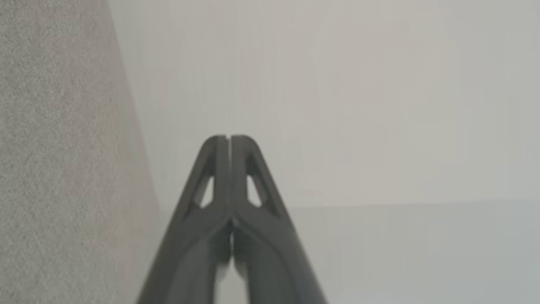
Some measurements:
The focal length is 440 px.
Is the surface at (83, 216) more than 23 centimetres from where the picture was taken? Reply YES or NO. YES
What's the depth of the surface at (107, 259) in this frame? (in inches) 14.0 inches
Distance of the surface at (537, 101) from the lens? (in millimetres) 539 millimetres
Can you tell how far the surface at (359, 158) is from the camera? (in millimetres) 612 millimetres
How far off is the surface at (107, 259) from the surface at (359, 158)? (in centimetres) 36.7 centimetres
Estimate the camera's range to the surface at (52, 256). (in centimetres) 26.2 centimetres
